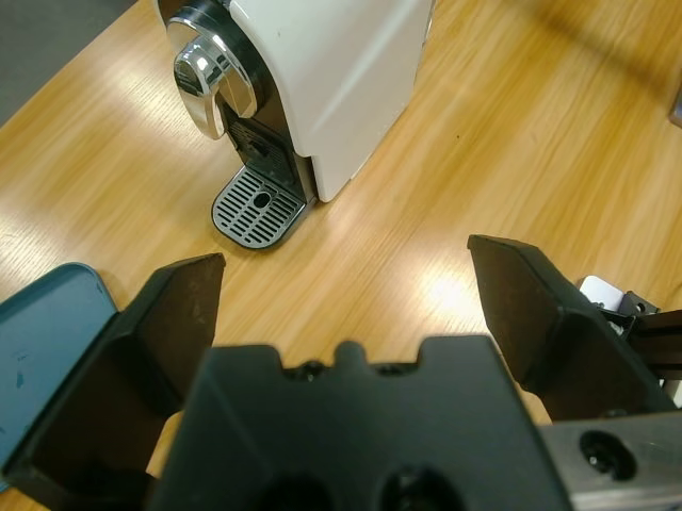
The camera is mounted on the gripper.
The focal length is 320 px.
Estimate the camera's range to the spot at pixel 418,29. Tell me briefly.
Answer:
Along the camera's viewing axis, the spot at pixel 418,29 is 11.1 inches out.
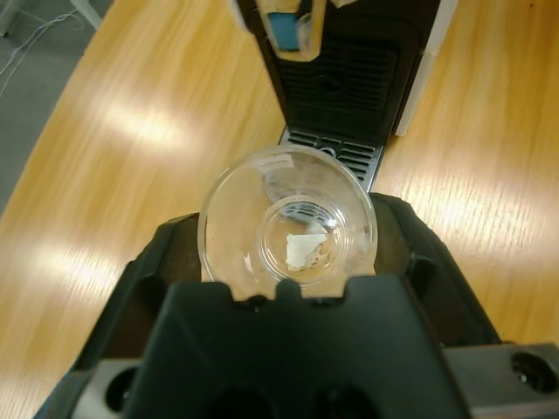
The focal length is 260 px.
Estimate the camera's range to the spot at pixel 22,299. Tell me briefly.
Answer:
Along the camera's viewing axis, the spot at pixel 22,299 is 10.9 inches out.
